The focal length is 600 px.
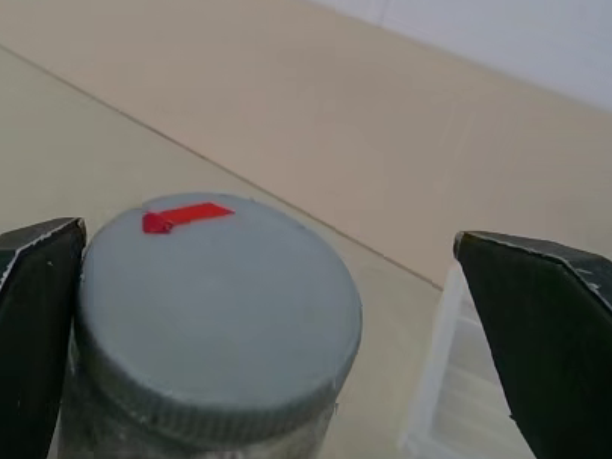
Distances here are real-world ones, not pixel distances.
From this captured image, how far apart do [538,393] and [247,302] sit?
0.040 m

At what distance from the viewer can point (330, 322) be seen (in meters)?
0.092

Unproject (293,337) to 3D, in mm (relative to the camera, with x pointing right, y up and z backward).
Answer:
(-2, -15, -88)

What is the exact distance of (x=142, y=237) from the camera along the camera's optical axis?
0.090 meters

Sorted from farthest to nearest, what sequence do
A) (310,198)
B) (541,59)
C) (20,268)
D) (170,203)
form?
(541,59) > (310,198) > (170,203) > (20,268)

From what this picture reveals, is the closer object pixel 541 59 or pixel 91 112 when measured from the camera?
pixel 91 112

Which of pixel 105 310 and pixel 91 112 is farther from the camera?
pixel 91 112

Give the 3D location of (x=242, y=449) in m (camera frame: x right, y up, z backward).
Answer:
(-0.008, -0.029, -0.080)

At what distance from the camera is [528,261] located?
8.5 centimetres

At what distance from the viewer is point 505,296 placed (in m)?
0.091

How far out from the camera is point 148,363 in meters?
0.077

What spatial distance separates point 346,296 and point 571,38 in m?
0.614

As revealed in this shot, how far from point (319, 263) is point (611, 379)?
0.141 ft

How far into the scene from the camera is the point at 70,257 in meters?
0.084

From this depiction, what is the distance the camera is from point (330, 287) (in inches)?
3.82

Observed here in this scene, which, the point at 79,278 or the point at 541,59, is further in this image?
the point at 541,59

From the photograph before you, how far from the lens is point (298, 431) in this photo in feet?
0.275

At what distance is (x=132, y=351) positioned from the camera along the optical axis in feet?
0.255

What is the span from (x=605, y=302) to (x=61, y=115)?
0.371m

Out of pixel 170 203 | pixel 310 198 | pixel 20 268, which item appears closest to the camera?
pixel 20 268

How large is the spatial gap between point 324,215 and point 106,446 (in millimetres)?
284

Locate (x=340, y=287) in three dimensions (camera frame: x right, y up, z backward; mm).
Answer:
(5, -9, -98)
